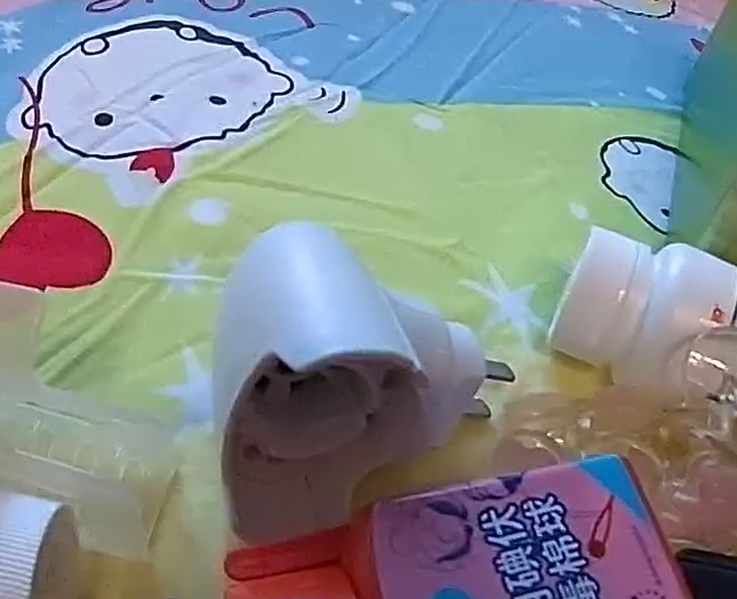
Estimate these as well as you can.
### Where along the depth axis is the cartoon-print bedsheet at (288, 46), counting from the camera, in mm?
approximately 290 mm

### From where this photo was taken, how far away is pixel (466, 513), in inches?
approximately 4.5 in

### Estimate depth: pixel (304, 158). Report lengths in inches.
approximately 9.2 in

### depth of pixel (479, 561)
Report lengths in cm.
approximately 10.9 cm

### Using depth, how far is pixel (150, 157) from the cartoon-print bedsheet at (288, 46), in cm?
approximately 9.7 cm

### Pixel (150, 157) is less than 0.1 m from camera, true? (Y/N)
N

